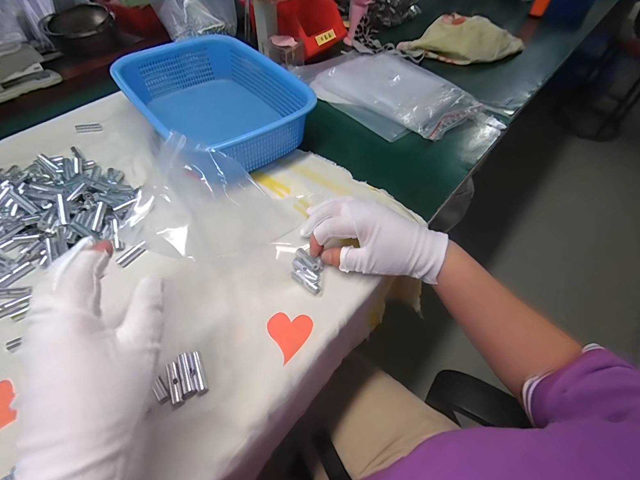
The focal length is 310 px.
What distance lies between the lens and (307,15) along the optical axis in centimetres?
61.8

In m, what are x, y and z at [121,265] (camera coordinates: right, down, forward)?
(-0.219, 0.028, 0.342)

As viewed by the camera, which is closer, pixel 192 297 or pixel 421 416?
pixel 192 297

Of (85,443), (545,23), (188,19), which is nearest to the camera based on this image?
(85,443)

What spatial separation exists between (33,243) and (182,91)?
32.3 centimetres

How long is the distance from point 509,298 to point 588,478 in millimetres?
168

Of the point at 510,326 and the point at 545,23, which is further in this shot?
the point at 545,23

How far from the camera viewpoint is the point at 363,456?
0.410 meters

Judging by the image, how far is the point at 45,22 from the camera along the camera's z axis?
0.561 m

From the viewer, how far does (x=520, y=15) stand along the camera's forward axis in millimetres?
994

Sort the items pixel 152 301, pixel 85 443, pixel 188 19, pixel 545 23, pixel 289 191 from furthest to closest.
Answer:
pixel 545 23, pixel 188 19, pixel 289 191, pixel 152 301, pixel 85 443

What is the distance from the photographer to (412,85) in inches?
21.07

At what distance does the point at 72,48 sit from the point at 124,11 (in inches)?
4.85

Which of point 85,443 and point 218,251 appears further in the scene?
point 218,251

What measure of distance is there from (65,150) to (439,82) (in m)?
0.602

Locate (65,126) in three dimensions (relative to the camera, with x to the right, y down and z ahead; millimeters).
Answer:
(-394, -176, 481)

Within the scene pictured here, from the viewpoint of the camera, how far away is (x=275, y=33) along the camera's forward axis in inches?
23.12

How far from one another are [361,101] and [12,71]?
0.546 meters

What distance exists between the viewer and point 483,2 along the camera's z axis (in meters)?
1.047

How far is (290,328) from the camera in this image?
30.3 centimetres

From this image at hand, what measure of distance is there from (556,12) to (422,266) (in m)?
1.017

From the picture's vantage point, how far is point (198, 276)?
0.325 metres

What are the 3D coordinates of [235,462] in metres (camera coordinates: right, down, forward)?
(-0.066, 0.173, 0.241)
